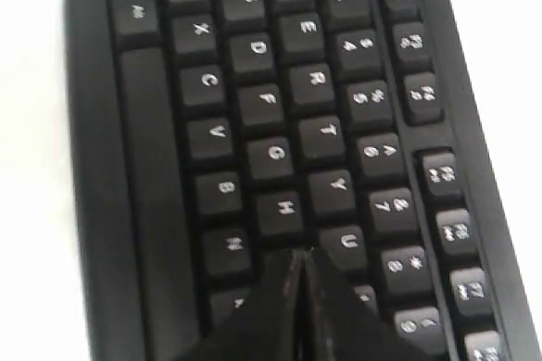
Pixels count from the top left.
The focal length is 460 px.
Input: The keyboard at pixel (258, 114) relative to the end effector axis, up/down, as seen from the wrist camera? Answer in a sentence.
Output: For the arm to point straight at the keyboard, its up/down shift in the gripper's own frame is 4.0 cm up.
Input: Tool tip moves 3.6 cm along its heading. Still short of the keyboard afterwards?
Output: Yes.
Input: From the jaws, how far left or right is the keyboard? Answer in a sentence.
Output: The left/right displacement of the keyboard relative to the tool tip is 1.4 cm to the left.
